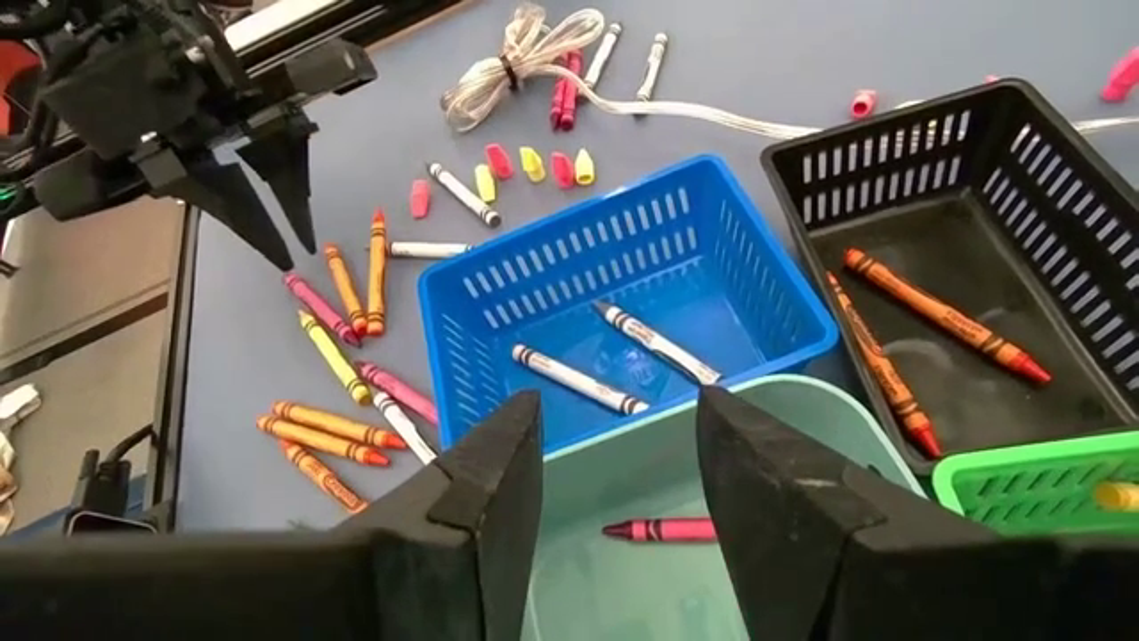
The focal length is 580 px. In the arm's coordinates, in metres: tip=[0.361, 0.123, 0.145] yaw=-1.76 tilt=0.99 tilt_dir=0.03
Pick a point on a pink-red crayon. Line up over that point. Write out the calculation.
Pink-red crayon: pixel (670, 531)
Where the gripper would land: (713, 566)
Error right in the image ≈ -0.014 m
Error up in the image ≈ 0.013 m
Image right, in the arm's axes = (cos(yaw), sin(yaw)) = (cos(-1.76), sin(-1.76)) = (-0.188, -0.982)
Image up, in the arm's axes = (-sin(yaw), cos(yaw)) = (0.982, -0.188)
Move = error right × image right + error up × image up = -0.014 × (-0.188, -0.982) + 0.013 × (0.982, -0.188) = (0.015, 0.011) m
New position = tip + move = (0.361, 0.123) + (0.015, 0.011) = (0.376, 0.134) m
Distance to move = √(0.015² + 0.011²) = 0.019 m
Lined up before moving (within 0.02 m)? 0.019 < 0.02, so yes
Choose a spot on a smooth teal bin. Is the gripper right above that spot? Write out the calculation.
Smooth teal bin: pixel (618, 590)
Where the gripper would land: (713, 566)
Error right in the image ≈ -0.038 m
Error up in the image ≈ -0.006 m
Image right, in the arm's axes = (cos(yaw), sin(yaw)) = (cos(-1.76), sin(-1.76)) = (-0.188, -0.982)
Image up, in the arm's axes = (-sin(yaw), cos(yaw)) = (0.982, -0.188)
Move = error right × image right + error up × image up = -0.038 × (-0.188, -0.982) + (-0.006) × (0.982, -0.188) = (0.001, 0.038) m
New position = tip + move = (0.361, 0.123) + (0.001, 0.038) = (0.362, 0.161) m
Distance to move = √(0.001² + 0.038²) = 0.038 m
Lined up (within 0.02 m)? 0.038 ≥ 0.02, so no
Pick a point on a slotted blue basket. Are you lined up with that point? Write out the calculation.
Slotted blue basket: pixel (662, 248)
Where the gripper would land: (713, 566)
Error right in the image ≈ -0.003 m
Error up in the image ≈ 0.149 m
Image right, in the arm's axes = (cos(yaw), sin(yaw)) = (cos(-1.76), sin(-1.76)) = (-0.188, -0.982)
Image up, in the arm's axes = (-sin(yaw), cos(yaw)) = (0.982, -0.188)
Move = error right × image right + error up × image up = -0.003 × (-0.188, -0.982) + 0.149 × (0.982, -0.188) = (0.147, -0.025) m
New position = tip + move = (0.361, 0.123) + (0.147, -0.025) = (0.508, 0.098) m
Distance to move = √(0.147² + (-0.025)²) = 0.149 m
Lined up (within 0.02 m)? 0.149 ≥ 0.02, so no
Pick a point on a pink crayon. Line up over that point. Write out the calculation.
Pink crayon: pixel (298, 285)
Where the gripper would land: (713, 566)
Error right in the image ≈ -0.236 m
Error up in the image ≈ 0.179 m
Image right, in the arm's axes = (cos(yaw), sin(yaw)) = (cos(-1.76), sin(-1.76)) = (-0.188, -0.982)
Image up, in the arm's axes = (-sin(yaw), cos(yaw)) = (0.982, -0.188)
Move = error right × image right + error up × image up = -0.236 × (-0.188, -0.982) + 0.179 × (0.982, -0.188) = (0.220, 0.198) m
New position = tip + move = (0.361, 0.123) + (0.220, 0.198) = (0.581, 0.321) m
Distance to move = √(0.220² + 0.198²) = 0.296 m
Lined up before moving (within 0.02 m)? 0.296 ≥ 0.02, so no
